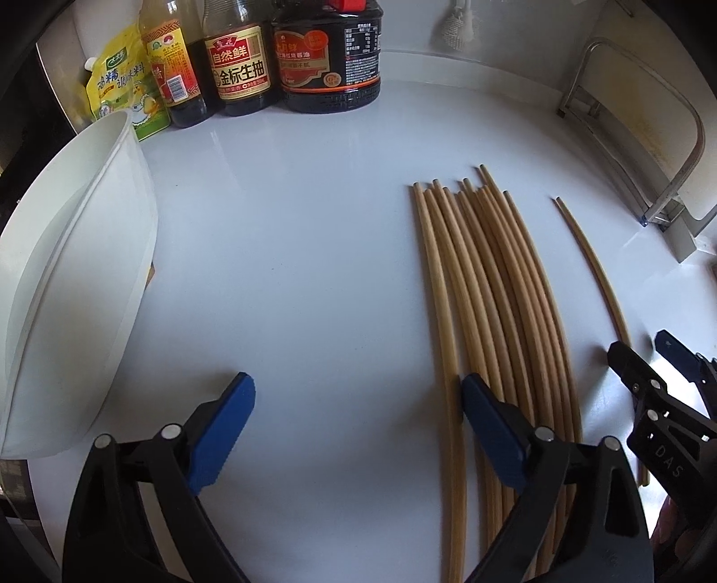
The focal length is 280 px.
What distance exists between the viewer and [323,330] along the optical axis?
12.8cm

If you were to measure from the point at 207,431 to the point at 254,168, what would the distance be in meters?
0.179

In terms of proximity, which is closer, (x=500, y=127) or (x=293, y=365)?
(x=293, y=365)

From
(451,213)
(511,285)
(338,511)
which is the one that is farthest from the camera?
(451,213)

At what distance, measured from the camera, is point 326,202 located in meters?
0.161

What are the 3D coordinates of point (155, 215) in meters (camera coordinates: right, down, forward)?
(-0.137, -0.057, 0.142)

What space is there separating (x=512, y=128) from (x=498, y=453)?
296 mm

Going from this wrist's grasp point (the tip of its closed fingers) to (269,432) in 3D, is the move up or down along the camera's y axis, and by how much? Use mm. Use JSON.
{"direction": "down", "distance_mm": 24}

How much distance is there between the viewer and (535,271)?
0.136 meters

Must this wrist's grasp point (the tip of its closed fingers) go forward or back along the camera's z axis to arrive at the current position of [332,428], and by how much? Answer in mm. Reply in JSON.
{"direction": "back", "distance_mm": 21}

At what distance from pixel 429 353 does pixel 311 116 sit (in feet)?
0.742

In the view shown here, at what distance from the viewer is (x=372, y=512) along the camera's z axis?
0.093 meters

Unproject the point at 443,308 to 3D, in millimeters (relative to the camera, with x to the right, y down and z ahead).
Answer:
(42, 4, 129)

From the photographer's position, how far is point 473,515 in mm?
89

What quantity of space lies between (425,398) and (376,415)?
2.3 cm

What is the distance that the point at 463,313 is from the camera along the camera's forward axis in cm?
12.8

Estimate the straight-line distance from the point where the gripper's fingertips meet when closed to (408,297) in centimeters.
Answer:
4.5

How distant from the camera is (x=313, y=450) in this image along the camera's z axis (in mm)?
105

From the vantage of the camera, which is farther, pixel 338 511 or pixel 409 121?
pixel 409 121

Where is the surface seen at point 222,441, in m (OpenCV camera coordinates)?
(-0.046, 0.048, 0.076)

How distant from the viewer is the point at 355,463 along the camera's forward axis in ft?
0.336

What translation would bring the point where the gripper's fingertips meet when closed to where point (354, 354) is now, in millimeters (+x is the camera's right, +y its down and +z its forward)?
(-2, -10, -7)

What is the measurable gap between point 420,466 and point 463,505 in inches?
1.19

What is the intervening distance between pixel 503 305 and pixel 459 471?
0.084 m

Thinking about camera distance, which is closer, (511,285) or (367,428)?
(367,428)

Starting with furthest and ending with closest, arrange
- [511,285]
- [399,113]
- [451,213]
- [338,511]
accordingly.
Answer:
[399,113], [451,213], [511,285], [338,511]

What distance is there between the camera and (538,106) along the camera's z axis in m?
0.257
